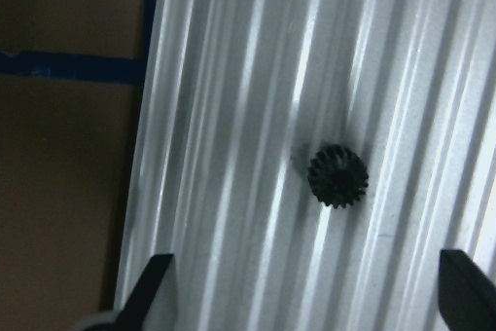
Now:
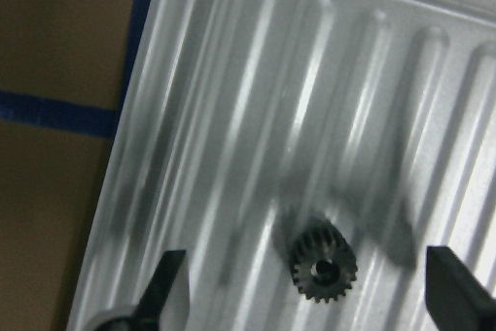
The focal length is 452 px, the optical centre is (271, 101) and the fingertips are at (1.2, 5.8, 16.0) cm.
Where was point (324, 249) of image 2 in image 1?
[338, 161]
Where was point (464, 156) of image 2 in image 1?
[457, 70]
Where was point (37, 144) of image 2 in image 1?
[76, 96]
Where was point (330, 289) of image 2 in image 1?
[345, 195]
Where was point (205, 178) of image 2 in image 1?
[227, 111]
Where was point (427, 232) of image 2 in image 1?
[429, 141]
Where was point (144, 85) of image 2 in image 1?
[165, 32]
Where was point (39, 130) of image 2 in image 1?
[75, 84]
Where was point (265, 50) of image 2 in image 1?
out of view
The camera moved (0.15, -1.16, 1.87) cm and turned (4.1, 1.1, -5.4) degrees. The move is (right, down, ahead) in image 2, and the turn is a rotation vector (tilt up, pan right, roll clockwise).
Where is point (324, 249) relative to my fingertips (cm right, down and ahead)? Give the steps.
In image 1: (338, 161)
Lens distortion: small
Without the rotation = (338, 161) rotated by (-4.1, -1.1, 5.4) degrees = (322, 200)
Parallax in y = 200 − 249 = -49 px
Pixels from centre = 200 − 101 = 99 px
Depth = (focal length × move down − pixels from centre × move ahead) / parallax = (452 × (-1.16) − 99 × 1.87) / (-49) = (-524.32 − 185.13) / (-49) = -709.45 / (-49) = 14.5 cm
Right of the camera = (x − centre x) × depth / focal length = (324 − 271) × 14.5 / 452 = 1.7 cm
Down from the camera = (y − centre y) × depth / focal length = (249 − 101) × 14.5 / 452 = 4.7 cm
From the fingertips = (right, down, depth) − fingertips = (1.7, 4.7, 14.5) − (1.2, 5.8, 16.0) = (0.5, -1.1, -1.5) cm
Between the fingers? maybe
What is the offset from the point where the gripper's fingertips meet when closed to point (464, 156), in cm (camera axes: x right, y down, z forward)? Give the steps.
In image 1: (457, 70)
Lens distortion: small
Without the rotation = (457, 70) rotated by (-4.1, -1.1, 5.4) degrees = (447, 120)
Parallax in y = 120 − 156 = -36 px
Pixels from centre = 120 − 101 = 19 px
Depth = (focal length × move down − pixels from centre × move ahead) / parallax = (452 × (-1.16) − 19 × 1.87) / (-36) = (-524.32 − 35.53) / (-36) = -559.85 / (-36) = 15.6 cm
Right of the camera = (x − centre x) × depth / focal length = (464 − 271) × 15.6 / 452 = 6.7 cm
Down from the camera = (y − centre y) × depth / focal length = (156 − 101) × 15.6 / 452 = 1.9 cm
From the fingertips = (right, down, depth) − fingertips = (6.7, 1.9, 15.6) − (1.2, 5.8, 16.0) = (5.5, -3.9, -0.4) cm
Between the fingers? no
